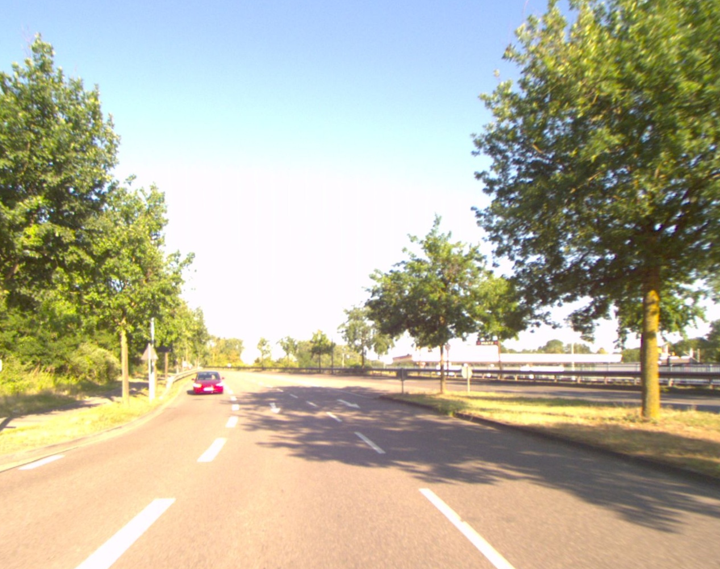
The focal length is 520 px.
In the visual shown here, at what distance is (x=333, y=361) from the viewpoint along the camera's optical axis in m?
66.8

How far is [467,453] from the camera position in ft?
31.6

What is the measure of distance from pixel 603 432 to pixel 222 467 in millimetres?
7793

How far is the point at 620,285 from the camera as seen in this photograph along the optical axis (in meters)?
12.7

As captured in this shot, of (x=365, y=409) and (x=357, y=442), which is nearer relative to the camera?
(x=357, y=442)

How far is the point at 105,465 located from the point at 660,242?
1230 centimetres

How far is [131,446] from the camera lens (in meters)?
11.9

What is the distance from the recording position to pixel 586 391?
26.0 metres

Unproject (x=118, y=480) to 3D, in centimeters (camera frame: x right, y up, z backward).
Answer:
(-403, -321, -783)

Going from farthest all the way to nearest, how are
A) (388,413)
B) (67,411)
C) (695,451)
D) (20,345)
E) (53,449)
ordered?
(20,345)
(67,411)
(388,413)
(53,449)
(695,451)

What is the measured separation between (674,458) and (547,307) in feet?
18.7

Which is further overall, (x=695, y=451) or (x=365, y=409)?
(x=365, y=409)

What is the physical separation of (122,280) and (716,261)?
17521mm

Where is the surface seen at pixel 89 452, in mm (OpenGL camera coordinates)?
(-6341, -3859, -11033)

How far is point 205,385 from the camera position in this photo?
99.0 feet

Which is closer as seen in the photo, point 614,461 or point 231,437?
point 614,461

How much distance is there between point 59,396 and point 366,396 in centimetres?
1648

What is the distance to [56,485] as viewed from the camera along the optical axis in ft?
24.9

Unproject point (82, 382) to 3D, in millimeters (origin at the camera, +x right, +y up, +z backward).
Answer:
(-18827, -6493, -32653)

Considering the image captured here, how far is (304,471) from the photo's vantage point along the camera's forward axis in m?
8.32

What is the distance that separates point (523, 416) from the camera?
1391 cm

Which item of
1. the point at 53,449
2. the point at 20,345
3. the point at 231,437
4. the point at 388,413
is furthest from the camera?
the point at 20,345

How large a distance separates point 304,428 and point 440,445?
502 cm
